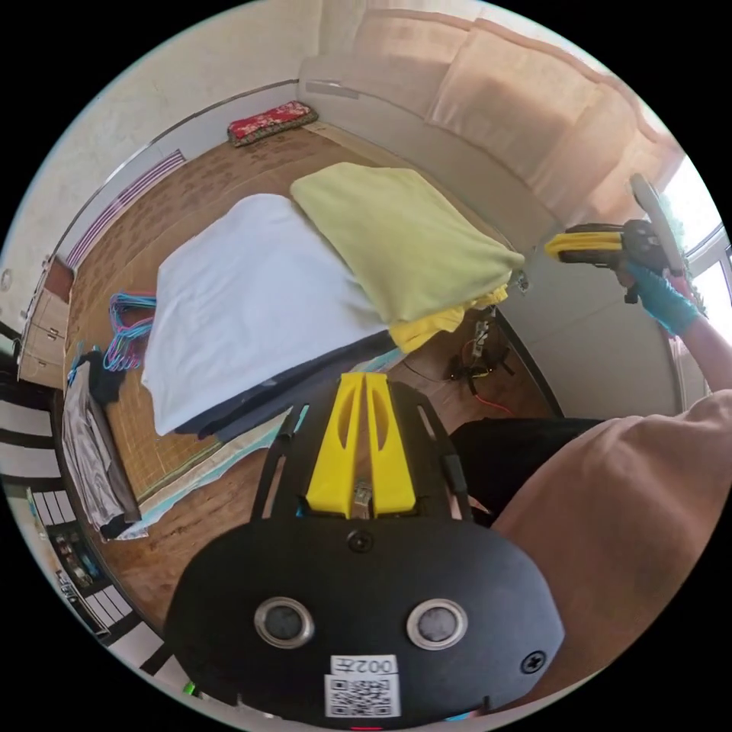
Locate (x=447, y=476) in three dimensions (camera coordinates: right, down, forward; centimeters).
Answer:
(2.8, 3.7, 6.8)

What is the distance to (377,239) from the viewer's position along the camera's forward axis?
0.298 meters

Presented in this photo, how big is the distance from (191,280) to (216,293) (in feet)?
0.200

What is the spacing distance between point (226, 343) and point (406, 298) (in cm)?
26.1

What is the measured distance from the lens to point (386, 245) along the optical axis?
297 millimetres

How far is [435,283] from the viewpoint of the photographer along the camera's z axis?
309mm

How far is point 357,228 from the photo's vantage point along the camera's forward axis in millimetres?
299

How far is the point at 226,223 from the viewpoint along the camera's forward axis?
0.251 m

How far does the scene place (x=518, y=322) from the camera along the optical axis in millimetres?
1395

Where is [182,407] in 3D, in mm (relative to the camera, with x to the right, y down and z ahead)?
(-273, 52, 241)

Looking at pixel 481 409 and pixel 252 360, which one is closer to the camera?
pixel 252 360

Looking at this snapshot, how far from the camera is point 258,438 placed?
535 mm

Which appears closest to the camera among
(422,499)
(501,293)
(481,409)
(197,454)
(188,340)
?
(422,499)

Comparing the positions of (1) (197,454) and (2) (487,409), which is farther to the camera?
(2) (487,409)

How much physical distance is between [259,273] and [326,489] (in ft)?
0.951

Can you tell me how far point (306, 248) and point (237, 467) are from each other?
118.4 cm

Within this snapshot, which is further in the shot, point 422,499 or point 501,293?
point 501,293

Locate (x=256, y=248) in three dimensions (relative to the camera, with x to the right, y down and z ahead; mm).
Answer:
(-163, -179, 256)

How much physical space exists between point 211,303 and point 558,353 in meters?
1.963

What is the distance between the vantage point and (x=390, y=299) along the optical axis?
31.2 centimetres

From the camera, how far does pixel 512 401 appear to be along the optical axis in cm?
142.4

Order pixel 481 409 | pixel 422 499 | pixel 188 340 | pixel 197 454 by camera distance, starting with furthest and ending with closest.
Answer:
pixel 481 409 → pixel 197 454 → pixel 188 340 → pixel 422 499

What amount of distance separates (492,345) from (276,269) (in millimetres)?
1569
